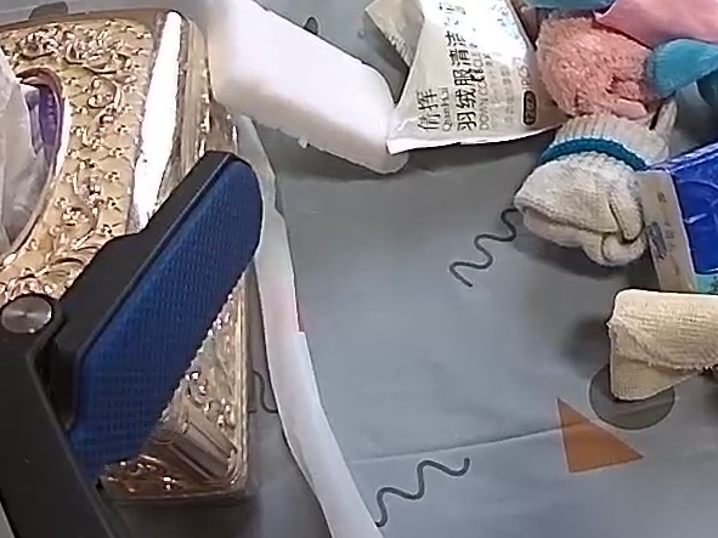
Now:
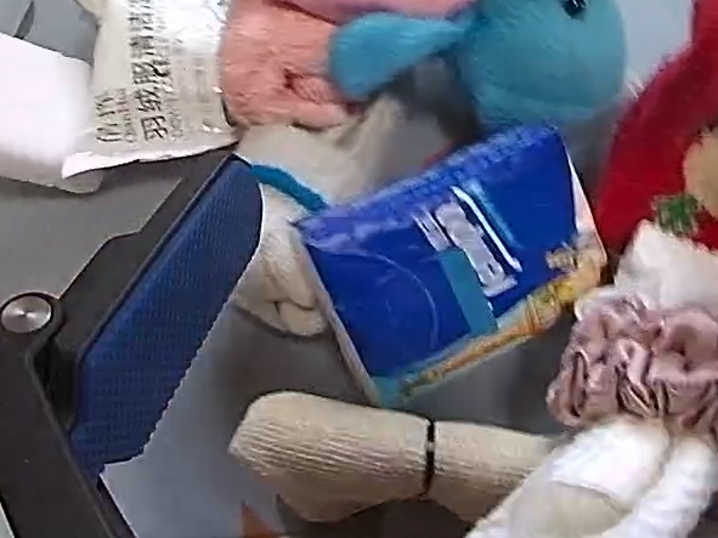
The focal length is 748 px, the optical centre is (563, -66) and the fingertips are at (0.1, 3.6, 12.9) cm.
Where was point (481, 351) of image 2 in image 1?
out of view
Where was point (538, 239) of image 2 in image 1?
out of view
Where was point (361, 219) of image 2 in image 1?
[703, 161]
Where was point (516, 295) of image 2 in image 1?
out of view
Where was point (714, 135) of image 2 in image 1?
out of view
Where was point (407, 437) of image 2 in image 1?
out of view
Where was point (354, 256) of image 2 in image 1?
[699, 184]
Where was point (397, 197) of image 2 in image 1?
[716, 151]
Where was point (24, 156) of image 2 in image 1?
[354, 133]
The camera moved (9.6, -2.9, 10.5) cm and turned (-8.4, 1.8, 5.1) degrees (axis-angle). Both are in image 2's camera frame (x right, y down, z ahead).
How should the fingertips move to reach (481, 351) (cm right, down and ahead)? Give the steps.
Match in image 1: out of view, so can't triangulate
Depth: about 17.0 cm
Right of the camera: about -2.1 cm
Down from the camera: about 10.7 cm
Offset = (right, down, depth) - fingertips = (-2.1, 10.7, 17.0) - (0.1, 3.6, 12.9) = (-2.2, 7.1, 4.1) cm
Between the fingers? no
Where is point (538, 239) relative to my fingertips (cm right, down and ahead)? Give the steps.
Match in image 1: out of view, so can't triangulate
Depth: about 18.2 cm
Right of the camera: about -0.6 cm
Down from the camera: about 7.9 cm
Offset = (right, down, depth) - fingertips = (-0.6, 7.9, 18.2) - (0.1, 3.6, 12.9) = (-0.7, 4.3, 5.3) cm
Between the fingers? no
